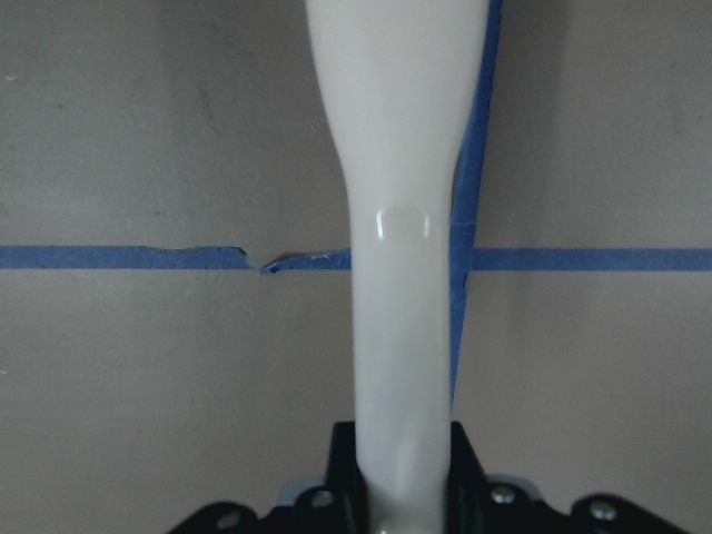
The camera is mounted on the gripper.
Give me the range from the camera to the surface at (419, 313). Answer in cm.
12.5 centimeters.

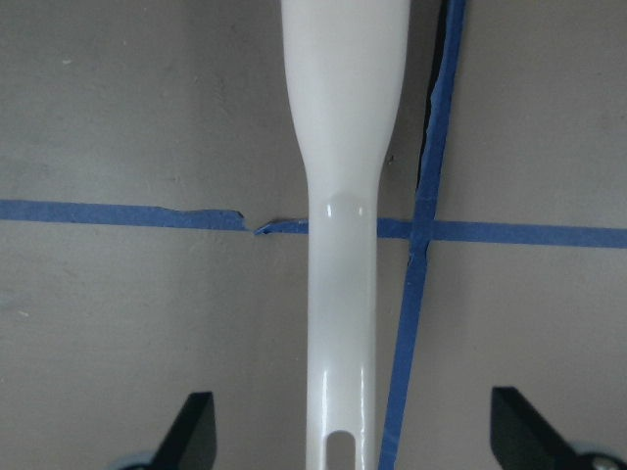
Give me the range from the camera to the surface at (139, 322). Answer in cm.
23.3 centimeters.

